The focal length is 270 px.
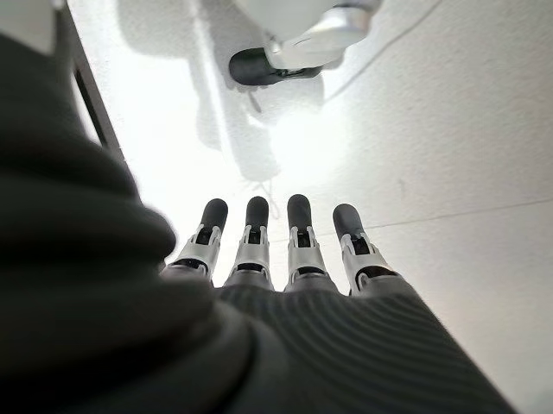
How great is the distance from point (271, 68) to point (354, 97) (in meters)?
0.184

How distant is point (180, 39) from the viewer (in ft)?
1.772

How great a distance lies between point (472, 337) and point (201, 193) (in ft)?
2.603

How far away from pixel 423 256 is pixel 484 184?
204 mm

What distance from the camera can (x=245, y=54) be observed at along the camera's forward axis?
0.509 metres

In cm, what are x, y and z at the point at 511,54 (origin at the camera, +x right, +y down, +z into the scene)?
(47.5, -25.5, 53.0)

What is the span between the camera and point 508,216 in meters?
0.632

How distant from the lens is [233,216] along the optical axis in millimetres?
658

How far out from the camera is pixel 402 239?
25.91 inches

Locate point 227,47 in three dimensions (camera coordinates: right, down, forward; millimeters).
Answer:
(-59, -278, 540)

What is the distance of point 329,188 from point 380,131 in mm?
158

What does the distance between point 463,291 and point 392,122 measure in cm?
46.7

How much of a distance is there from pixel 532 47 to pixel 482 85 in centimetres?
10.4

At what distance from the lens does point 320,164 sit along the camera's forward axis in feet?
1.999

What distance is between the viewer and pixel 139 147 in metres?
0.608

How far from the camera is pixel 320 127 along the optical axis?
581mm

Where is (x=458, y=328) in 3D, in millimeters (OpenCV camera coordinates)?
(518, 357, 729)

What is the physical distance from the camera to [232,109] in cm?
57.8
